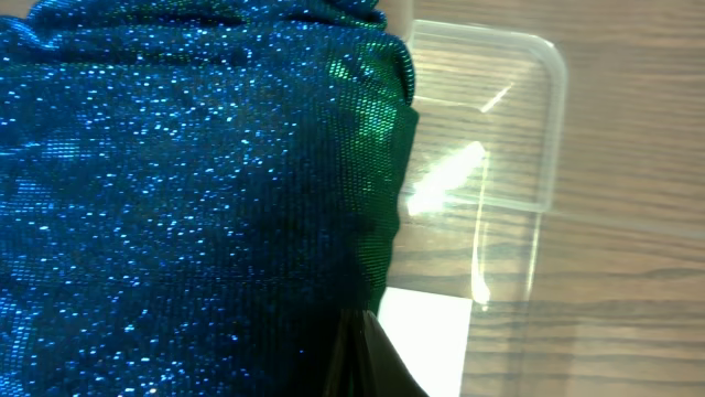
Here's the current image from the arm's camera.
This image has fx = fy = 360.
| the surface at (573, 354) distance from viewpoint | 154 millimeters. |
| depth of the surface at (197, 96) | 107 millimeters. |
| lens-to-surface at (30, 138) distance | 106 millimeters. |
| range to the surface at (212, 239) | 99 millimeters. |
